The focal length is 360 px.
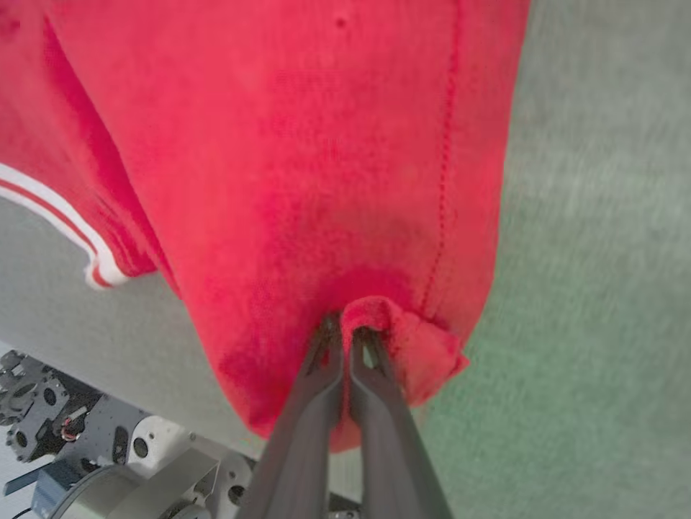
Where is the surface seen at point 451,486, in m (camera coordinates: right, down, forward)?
(0.035, 0.075, 0.117)

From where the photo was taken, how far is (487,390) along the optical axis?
0.109 m

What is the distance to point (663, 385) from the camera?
0.312 ft

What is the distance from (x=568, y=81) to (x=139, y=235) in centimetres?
14.3

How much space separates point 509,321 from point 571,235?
0.029 meters

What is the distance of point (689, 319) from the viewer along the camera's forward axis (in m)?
0.092

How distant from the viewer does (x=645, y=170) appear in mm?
91

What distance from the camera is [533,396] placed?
105 mm

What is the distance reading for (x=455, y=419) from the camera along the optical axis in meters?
0.113

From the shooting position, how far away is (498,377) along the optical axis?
10.7 cm

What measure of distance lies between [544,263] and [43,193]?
0.622 ft

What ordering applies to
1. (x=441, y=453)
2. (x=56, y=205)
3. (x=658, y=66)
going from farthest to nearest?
(x=56, y=205)
(x=441, y=453)
(x=658, y=66)

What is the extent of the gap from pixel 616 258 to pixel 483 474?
3.04 inches

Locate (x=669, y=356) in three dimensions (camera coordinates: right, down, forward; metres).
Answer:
(0.087, 0.026, 0.094)

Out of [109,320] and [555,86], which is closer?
[555,86]

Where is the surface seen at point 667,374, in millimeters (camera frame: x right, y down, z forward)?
(87, 31, 95)

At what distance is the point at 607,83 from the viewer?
3.61 inches

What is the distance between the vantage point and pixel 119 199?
12.6 cm

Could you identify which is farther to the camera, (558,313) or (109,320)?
(109,320)

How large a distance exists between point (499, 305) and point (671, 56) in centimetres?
7.7

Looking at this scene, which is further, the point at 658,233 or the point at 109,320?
the point at 109,320

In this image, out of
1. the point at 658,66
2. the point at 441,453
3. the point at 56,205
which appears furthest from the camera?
the point at 56,205

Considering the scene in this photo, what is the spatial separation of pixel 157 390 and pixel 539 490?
152 mm
